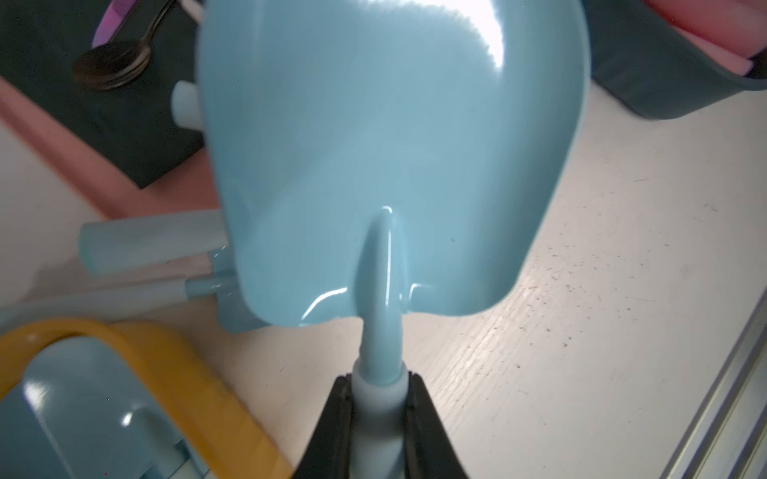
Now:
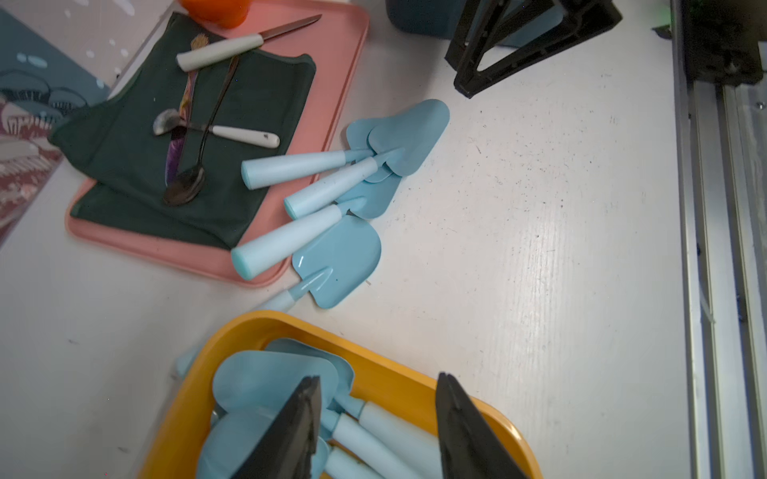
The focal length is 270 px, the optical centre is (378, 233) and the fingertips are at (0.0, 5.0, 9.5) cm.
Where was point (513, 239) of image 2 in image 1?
[489, 356]
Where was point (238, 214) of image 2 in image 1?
[166, 144]
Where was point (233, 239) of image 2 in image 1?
[143, 176]
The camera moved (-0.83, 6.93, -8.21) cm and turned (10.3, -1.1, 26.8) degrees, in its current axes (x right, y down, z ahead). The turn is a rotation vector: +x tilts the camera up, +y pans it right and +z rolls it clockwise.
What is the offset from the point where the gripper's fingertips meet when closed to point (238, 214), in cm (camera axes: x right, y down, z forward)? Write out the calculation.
In image 1: (166, 144)
Lens distortion: small
With the camera's turn undone = (166, 144) rotated by (-10.3, 1.1, -26.8) degrees = (170, 294)
Disparity in y = 294 - 214 = 80 px
Pixels from centre = 294 - 233 = 61 px
Depth = (focal length * move down - pixels from centre * move ahead) / disparity = (270 * 6.93 - 61 * (-8.21)) / 80 = (1871.1 - (-500.81)) / 80 = 2371.91 / 80 = 29.6 cm
Right of the camera = (x - centre x) * depth / focal length = (238 - 378) * 29.6 / 270 = -15.3 cm
Down from the camera = (y - centre y) * depth / focal length = (214 - 233) * 29.6 / 270 = -2.1 cm
Offset = (right, down, depth) - fingertips = (-15.3, -2.1, 29.6) - (0.0, 5.0, 9.5) = (-15.3, -7.1, 20.1) cm
Would closing now pinch that exact spot? no
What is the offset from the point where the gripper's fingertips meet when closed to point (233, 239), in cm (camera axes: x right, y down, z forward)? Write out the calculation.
In image 1: (143, 176)
Lens distortion: small
With the camera's turn undone = (143, 176) rotated by (-10.3, 1.1, -26.8) degrees = (159, 334)
Disparity in y = 334 - 239 = 95 px
Pixels from centre = 334 - 233 = 101 px
Depth = (focal length * move down - pixels from centre * move ahead) / disparity = (270 * 6.93 - 101 * (-8.21)) / 95 = (1871.1 - (-829.21)) / 95 = 2700.31 / 95 = 28.4 cm
Right of the camera = (x - centre x) * depth / focal length = (233 - 378) * 28.4 / 270 = -15.3 cm
Down from the camera = (y - centre y) * depth / focal length = (239 - 233) * 28.4 / 270 = 0.6 cm
Offset = (right, down, depth) - fingertips = (-15.3, 0.6, 28.4) - (0.0, 5.0, 9.5) = (-15.3, -4.4, 18.9) cm
Would closing now pinch that exact spot? no
